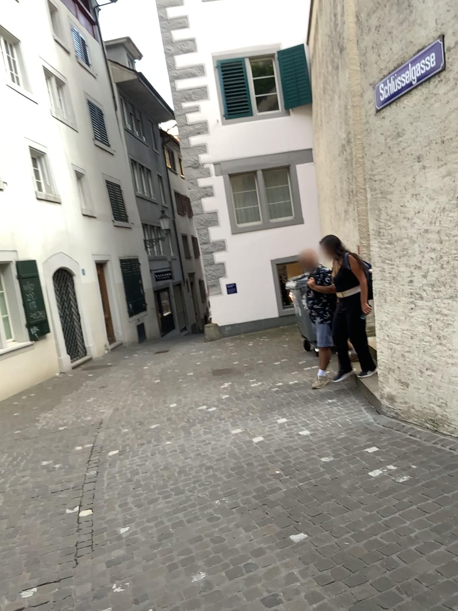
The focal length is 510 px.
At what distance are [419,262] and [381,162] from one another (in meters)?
0.88

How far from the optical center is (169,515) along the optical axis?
3.40 metres

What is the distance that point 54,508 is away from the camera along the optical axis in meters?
4.01

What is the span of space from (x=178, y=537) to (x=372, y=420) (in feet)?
6.66

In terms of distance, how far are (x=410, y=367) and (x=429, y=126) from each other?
1757mm

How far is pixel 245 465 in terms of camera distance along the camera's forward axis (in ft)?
13.2

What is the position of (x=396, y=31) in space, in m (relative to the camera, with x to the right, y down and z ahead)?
(1.21, -1.92, 3.65)

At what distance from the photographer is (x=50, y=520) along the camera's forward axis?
3791 millimetres

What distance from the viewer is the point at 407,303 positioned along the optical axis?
3867 mm

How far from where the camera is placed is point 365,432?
13.5 feet

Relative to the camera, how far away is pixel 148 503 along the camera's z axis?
12.1 ft

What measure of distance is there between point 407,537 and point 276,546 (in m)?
0.67

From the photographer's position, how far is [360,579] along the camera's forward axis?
222 centimetres

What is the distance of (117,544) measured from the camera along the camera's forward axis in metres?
3.17

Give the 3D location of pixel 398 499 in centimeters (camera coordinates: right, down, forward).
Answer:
(96, 113, 288)

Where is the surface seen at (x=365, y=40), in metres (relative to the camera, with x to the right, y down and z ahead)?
(1.10, -2.08, 4.11)
